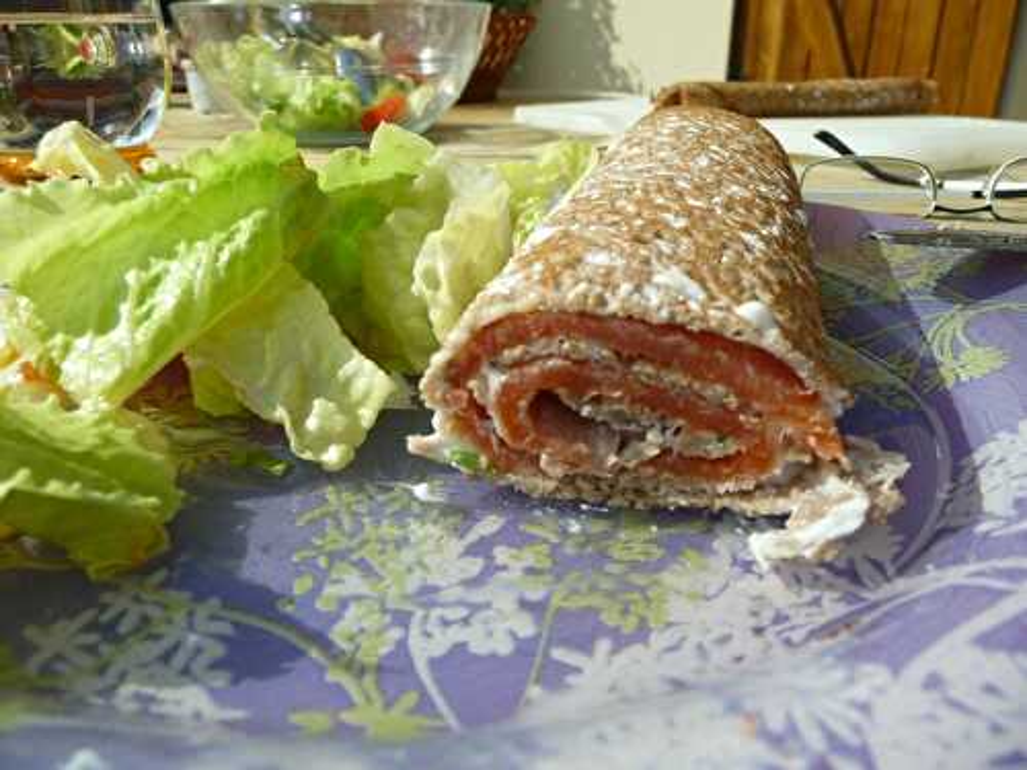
Any idea how far the romaine lettuce near (x=296, y=368) is from the buckwheat crepe roll near (x=664, y=350)? Measure in cm.
6.7
the buckwheat crepe roll near (x=664, y=350), width
Measure in cm.
6.5
Looking at this photo, what's the depth of the romaine lettuce near (x=296, y=368)? Measure in cm.
25.9
